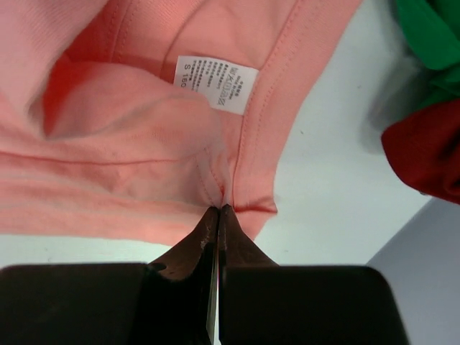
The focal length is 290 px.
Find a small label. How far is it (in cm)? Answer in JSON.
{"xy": [226, 83], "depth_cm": 13.4}
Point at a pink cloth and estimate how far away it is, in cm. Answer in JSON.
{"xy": [113, 152], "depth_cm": 13.5}
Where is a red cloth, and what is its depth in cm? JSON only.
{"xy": [422, 144], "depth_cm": 13.9}
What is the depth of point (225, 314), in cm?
3.1
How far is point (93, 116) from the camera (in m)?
0.110
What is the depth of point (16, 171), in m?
0.133
